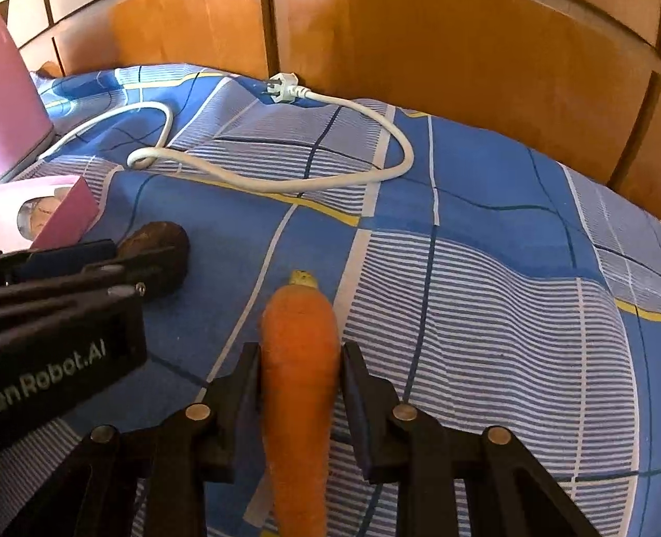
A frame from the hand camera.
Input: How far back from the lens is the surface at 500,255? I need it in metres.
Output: 0.160 m
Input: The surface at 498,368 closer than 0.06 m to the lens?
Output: no
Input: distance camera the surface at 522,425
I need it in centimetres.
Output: 10.5 cm
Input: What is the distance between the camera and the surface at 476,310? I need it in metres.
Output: 0.139 m
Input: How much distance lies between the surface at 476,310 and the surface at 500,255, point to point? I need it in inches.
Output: 1.7 in
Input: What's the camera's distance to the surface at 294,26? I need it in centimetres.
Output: 23.7 cm
